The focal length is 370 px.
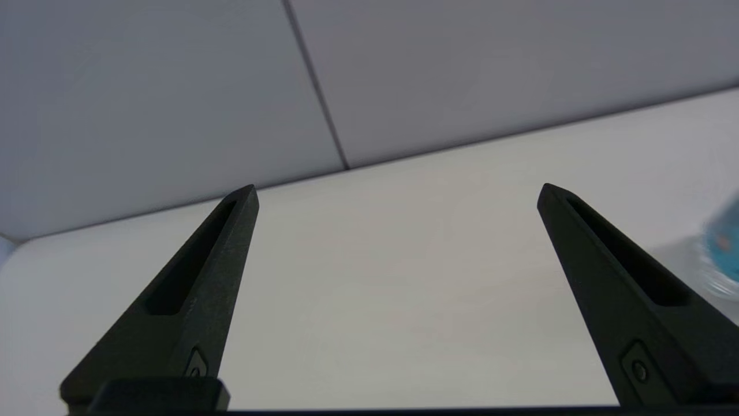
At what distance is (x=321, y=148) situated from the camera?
0.379 m

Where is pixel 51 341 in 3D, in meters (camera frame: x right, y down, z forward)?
(-0.307, 0.122, 0.350)

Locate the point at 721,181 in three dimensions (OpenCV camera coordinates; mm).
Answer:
(297, -27, 317)

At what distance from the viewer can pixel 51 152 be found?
345 millimetres

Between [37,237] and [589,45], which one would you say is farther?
[37,237]

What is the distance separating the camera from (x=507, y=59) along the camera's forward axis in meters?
0.320

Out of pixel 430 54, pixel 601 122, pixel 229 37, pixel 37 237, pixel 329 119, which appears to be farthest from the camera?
pixel 37 237

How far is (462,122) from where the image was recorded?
37.2 centimetres

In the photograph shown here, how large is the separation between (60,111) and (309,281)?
256 mm

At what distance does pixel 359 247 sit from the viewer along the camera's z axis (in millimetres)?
347

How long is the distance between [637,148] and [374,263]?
0.275 metres

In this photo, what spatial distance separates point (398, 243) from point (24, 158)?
1.178 ft

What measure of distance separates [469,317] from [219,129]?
10.89 inches

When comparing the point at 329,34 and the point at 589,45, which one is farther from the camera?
the point at 589,45

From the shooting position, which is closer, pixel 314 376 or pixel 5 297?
pixel 314 376

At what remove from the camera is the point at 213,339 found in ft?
0.266

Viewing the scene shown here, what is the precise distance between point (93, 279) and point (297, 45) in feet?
1.056

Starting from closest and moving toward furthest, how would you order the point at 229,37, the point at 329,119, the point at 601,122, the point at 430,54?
1. the point at 229,37
2. the point at 430,54
3. the point at 329,119
4. the point at 601,122

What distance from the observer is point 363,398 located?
0.270 m

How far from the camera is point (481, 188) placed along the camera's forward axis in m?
0.361

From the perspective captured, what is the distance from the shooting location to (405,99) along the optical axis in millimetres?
342

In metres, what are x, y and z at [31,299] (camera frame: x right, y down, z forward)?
(-0.359, 0.090, 0.386)

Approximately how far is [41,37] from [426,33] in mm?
282
